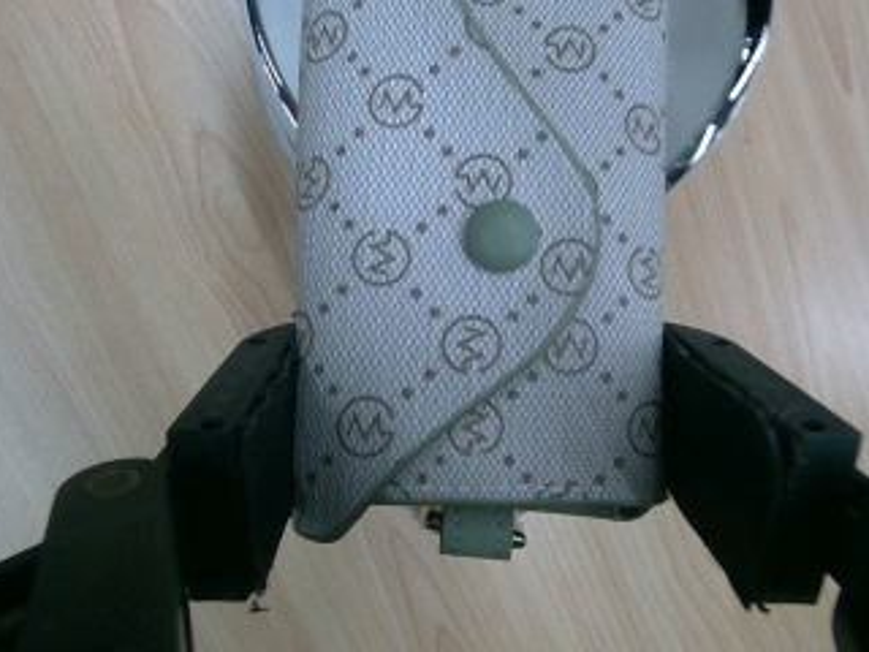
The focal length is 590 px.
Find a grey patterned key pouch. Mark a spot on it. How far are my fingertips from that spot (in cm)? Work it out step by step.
Where the fingertips would meet: pixel (474, 360), depth: about 11.2 cm
Grey patterned key pouch: pixel (482, 134), depth: about 7.9 cm
Forward = object depth - fingertip depth = 7.9 - 11.2 = -3.3 cm
Right of the fingertips: about -0.2 cm
Down from the fingertips: about -3.2 cm
Distance = sqrt(forward^2 + right^2 + down^2) = sqrt((-3.3)^2 + (-0.2)^2 + (-3.2)^2) = 4.6 cm
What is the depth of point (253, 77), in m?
0.208
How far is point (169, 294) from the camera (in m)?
0.207
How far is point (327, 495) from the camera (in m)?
0.080
